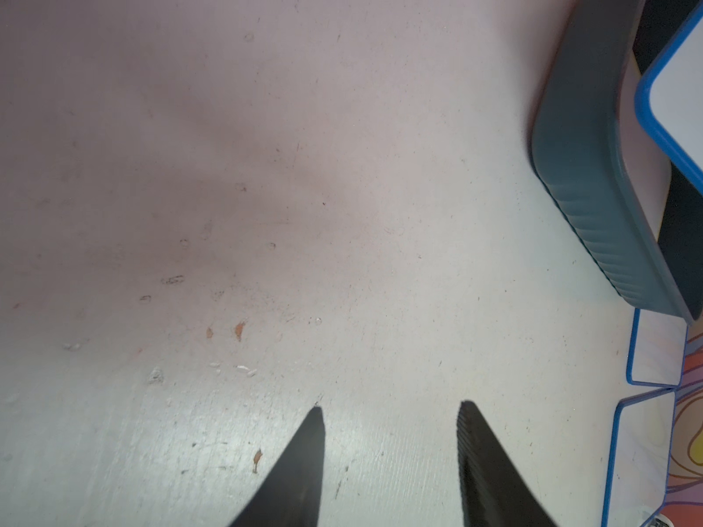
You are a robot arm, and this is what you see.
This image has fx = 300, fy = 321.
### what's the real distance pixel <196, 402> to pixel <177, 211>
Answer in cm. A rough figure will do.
8 centimeters

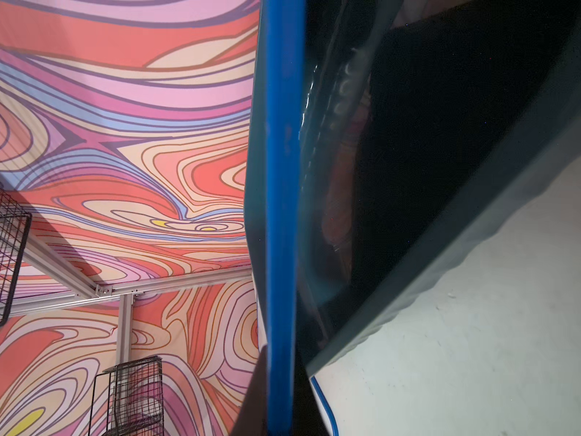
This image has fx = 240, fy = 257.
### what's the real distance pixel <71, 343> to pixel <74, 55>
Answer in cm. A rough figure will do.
70 centimeters

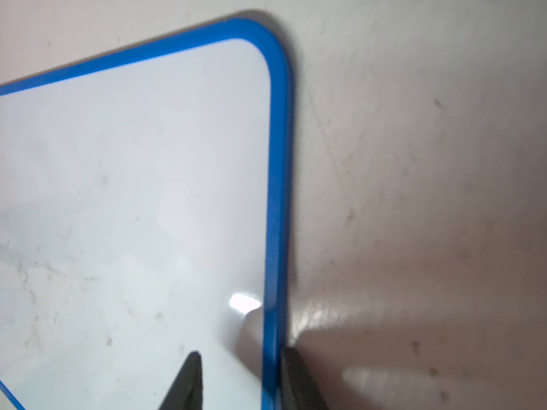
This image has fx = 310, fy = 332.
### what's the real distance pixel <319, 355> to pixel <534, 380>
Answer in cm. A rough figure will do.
5 centimeters

